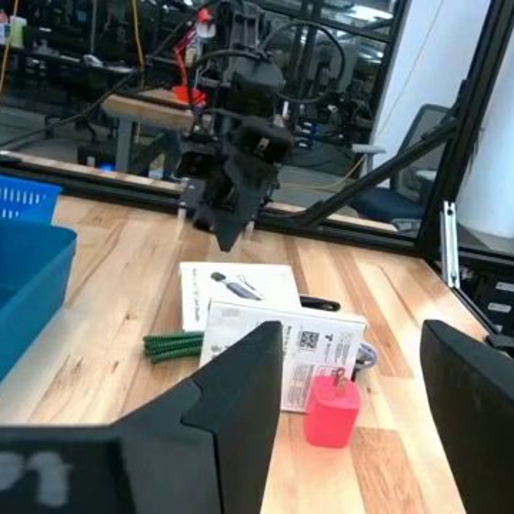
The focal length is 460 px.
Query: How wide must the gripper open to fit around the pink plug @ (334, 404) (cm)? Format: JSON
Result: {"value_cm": 3.5}
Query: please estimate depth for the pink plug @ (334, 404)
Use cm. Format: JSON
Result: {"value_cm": 32.0}
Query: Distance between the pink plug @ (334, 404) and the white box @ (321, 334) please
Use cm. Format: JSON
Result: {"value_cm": 4.9}
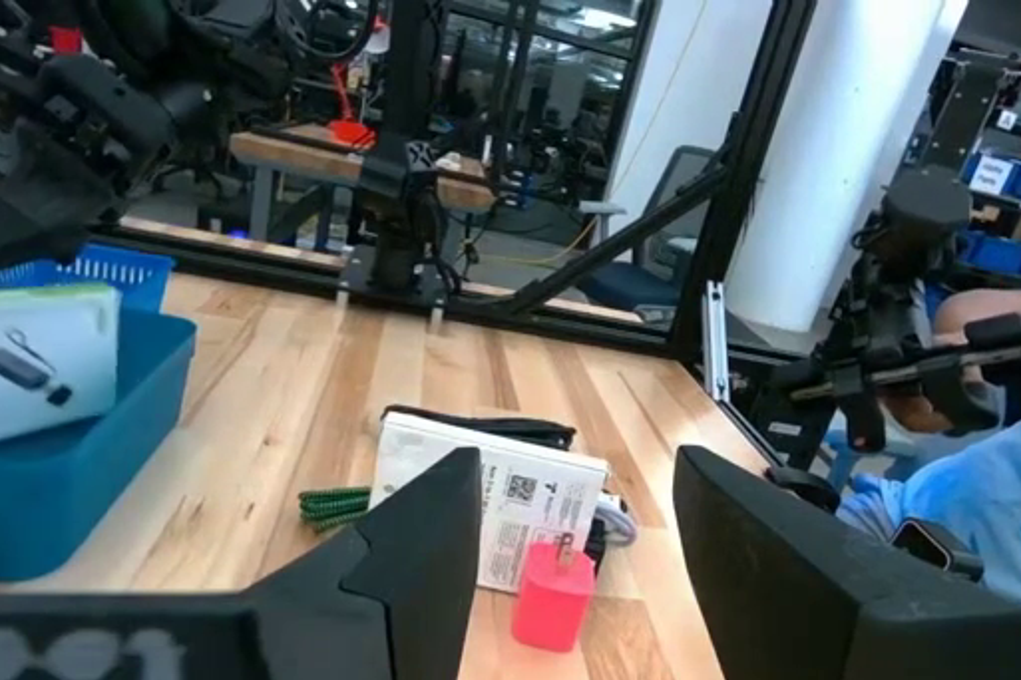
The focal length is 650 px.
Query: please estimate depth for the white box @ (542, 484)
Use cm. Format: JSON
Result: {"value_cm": 33.3}
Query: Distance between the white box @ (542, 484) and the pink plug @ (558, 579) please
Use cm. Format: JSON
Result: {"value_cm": 4.8}
